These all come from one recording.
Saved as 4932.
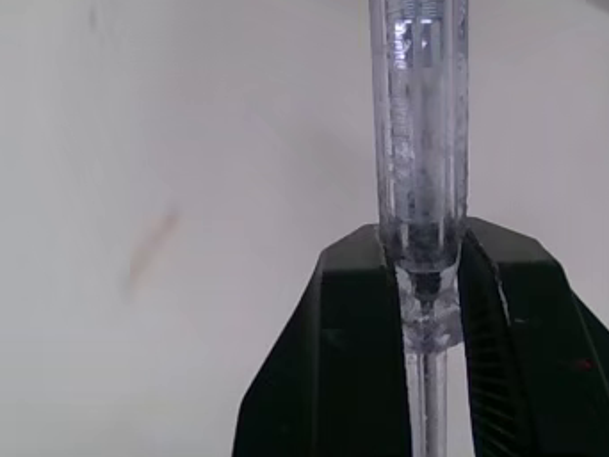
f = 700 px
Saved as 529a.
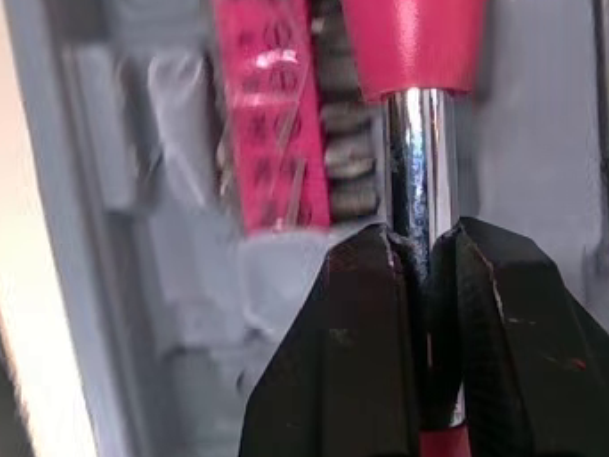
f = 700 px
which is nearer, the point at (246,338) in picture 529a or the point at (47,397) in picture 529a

the point at (246,338) in picture 529a

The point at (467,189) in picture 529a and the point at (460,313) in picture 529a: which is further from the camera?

the point at (467,189) in picture 529a

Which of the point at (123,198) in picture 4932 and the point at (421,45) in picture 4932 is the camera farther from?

the point at (123,198) in picture 4932

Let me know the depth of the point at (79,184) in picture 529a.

135 mm

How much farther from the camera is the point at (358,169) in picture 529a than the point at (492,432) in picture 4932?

55 mm

